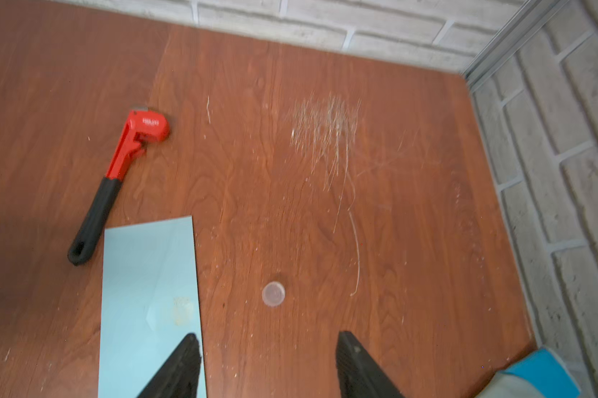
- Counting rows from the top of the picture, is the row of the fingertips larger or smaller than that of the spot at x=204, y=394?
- smaller
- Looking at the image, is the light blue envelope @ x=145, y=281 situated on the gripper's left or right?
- left
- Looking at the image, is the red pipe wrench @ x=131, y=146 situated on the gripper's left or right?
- left
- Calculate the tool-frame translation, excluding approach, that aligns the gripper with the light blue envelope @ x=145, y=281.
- 147 mm left, 123 mm down
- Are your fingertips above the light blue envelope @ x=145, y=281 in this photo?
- no
